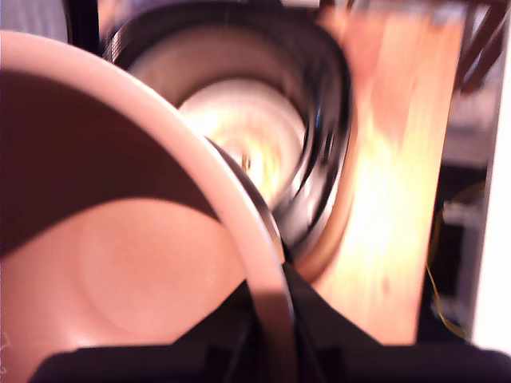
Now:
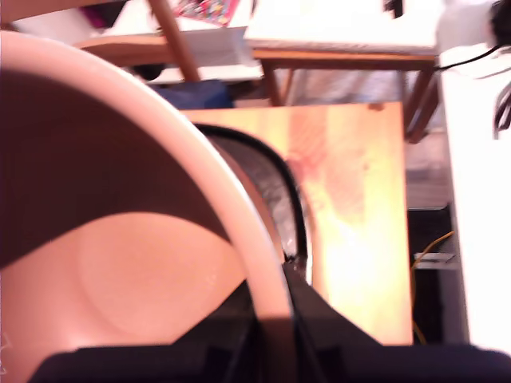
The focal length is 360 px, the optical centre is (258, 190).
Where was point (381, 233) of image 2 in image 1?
[416, 153]
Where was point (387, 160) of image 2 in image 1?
[437, 85]
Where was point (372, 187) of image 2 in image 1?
[416, 109]
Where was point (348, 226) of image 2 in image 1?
[385, 143]
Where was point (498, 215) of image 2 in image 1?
out of view
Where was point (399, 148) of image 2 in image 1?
[452, 75]
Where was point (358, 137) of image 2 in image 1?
[411, 59]
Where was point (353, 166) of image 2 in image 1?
[401, 87]
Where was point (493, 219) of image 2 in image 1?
out of view
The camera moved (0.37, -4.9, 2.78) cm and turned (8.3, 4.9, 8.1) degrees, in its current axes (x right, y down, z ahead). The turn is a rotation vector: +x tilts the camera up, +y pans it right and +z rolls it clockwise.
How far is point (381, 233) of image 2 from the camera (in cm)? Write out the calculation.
Same point in image 1: (416, 153)
Lens distortion: small
Without the rotation = (416, 153) rotated by (-8.3, -4.9, -8.1) degrees = (377, 187)
Shift in y = 187 - 233 = -46 px
Pixels from centre = 187 - 190 = -3 px
Depth = (focal length * move down - pixels from centre * move ahead) / shift = (360 * (-4.9) - (-3) * 2.78) / (-46) = (-1764 - (-8.34)) / (-46) = -1755.66 / (-46) = 38.2 cm
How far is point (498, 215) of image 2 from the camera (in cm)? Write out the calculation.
Same point in image 1: out of view, so can't triangulate
Depth: about 38.2 cm
